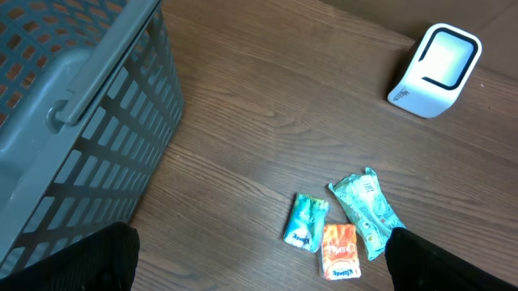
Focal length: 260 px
[request] The white barcode scanner — how wide is it in reality?
[reply] 3.5 in
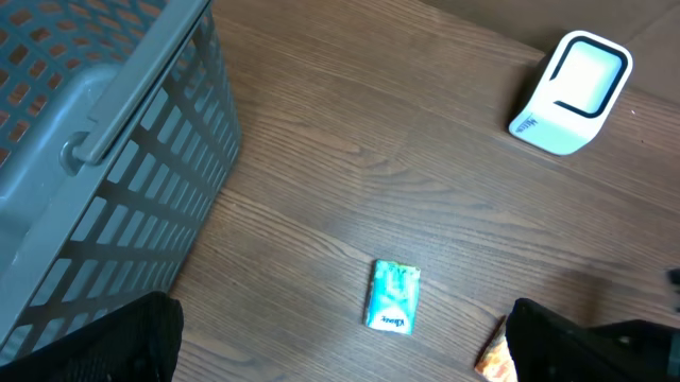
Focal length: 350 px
[request] The pale green printed packet — how wide is it in reality?
[reply] 2.0 in
